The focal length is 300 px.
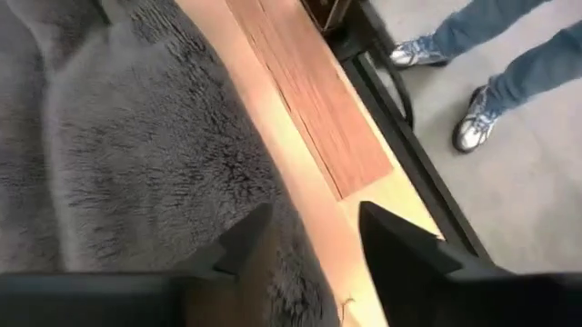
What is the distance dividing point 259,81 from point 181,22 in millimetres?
66

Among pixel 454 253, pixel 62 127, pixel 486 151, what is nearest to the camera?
pixel 454 253

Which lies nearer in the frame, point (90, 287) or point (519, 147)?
point (90, 287)

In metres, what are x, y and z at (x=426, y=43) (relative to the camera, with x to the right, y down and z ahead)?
(0.463, -0.431, 1.020)

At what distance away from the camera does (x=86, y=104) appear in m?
0.194

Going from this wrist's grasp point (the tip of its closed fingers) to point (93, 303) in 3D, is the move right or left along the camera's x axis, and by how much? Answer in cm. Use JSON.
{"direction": "left", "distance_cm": 3.4}

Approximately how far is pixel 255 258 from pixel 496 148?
4.051 feet

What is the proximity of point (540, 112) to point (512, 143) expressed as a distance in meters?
0.169

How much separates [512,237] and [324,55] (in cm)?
111.3

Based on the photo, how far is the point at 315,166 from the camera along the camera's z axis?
0.212 metres

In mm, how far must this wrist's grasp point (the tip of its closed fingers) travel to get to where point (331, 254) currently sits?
100

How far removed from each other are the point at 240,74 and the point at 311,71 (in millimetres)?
54

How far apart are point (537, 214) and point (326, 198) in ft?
3.841

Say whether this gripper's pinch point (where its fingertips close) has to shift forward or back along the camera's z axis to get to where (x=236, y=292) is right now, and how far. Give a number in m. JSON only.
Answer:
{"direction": "back", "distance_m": 0.052}

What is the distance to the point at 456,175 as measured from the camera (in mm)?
1030

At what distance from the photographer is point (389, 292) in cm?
8.2

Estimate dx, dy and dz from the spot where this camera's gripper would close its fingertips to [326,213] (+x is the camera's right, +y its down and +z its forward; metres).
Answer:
(0.013, 0.014, 0.096)

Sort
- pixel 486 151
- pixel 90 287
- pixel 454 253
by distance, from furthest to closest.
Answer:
1. pixel 486 151
2. pixel 454 253
3. pixel 90 287

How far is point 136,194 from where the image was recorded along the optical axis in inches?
7.91

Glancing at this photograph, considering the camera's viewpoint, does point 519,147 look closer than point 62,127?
No

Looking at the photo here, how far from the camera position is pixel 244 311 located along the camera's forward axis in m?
0.064

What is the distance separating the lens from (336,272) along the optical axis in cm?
19.7

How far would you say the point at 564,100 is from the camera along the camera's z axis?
1087 millimetres

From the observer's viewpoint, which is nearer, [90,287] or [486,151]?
[90,287]

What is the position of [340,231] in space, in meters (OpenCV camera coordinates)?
(0.033, 0.045, 0.204)

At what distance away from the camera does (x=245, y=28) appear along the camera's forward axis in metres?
0.229

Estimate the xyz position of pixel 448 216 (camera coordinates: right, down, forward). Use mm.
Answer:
(108, 35, 204)
